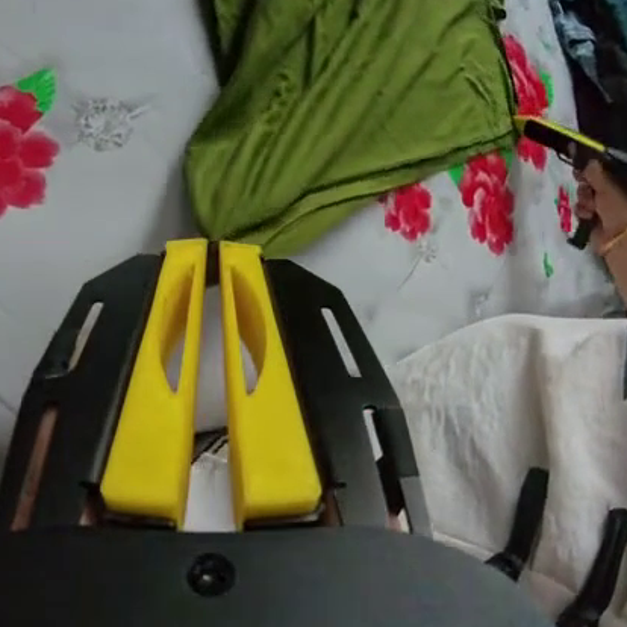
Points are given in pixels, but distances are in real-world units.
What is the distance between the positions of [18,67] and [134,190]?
0.099 metres

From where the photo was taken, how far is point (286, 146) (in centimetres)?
27.4

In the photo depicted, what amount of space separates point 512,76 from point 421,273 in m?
0.327

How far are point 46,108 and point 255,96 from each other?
135 mm

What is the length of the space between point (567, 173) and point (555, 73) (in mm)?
182

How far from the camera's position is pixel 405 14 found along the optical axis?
0.347 m

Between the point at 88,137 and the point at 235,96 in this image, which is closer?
the point at 88,137

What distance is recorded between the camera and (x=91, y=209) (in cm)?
20.6

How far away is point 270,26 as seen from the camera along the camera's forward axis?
248 mm

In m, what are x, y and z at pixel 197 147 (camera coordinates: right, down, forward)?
(-0.068, -0.099, 0.236)

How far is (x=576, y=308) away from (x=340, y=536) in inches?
30.59

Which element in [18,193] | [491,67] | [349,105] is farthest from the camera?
[491,67]

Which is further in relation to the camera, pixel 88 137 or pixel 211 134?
pixel 211 134

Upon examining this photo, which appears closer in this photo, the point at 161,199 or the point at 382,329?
the point at 161,199

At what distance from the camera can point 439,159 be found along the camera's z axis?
0.396m

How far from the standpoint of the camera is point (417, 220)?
1.255 feet

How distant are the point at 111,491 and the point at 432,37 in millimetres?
469

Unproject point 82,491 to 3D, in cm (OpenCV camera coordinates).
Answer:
(-3.5, 3.0, 5.9)

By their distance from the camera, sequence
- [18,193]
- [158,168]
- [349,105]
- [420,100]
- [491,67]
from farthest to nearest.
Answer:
[491,67] > [420,100] > [349,105] > [158,168] > [18,193]

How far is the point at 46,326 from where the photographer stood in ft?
0.638

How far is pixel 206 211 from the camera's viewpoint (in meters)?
0.241

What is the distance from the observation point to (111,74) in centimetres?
20.3

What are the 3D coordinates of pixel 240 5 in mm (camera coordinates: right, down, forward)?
(-43, -213, 244)
